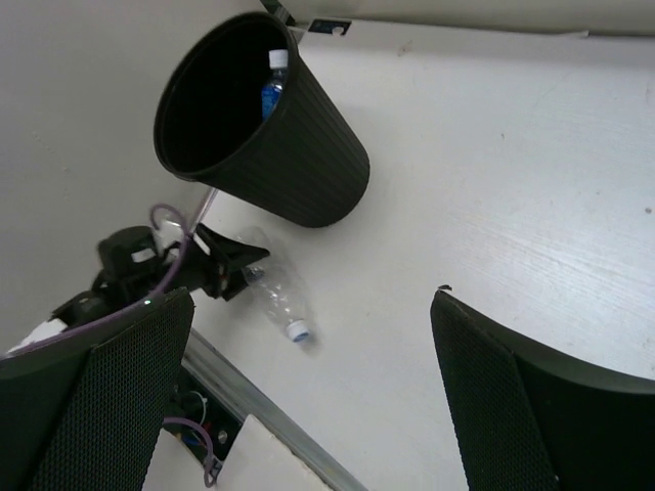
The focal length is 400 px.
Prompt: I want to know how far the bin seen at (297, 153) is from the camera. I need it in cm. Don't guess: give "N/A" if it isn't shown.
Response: 51.1 cm

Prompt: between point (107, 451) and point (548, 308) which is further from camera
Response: point (548, 308)

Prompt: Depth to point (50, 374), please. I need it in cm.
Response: 7.4 cm

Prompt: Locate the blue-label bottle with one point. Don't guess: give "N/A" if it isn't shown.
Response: (271, 87)

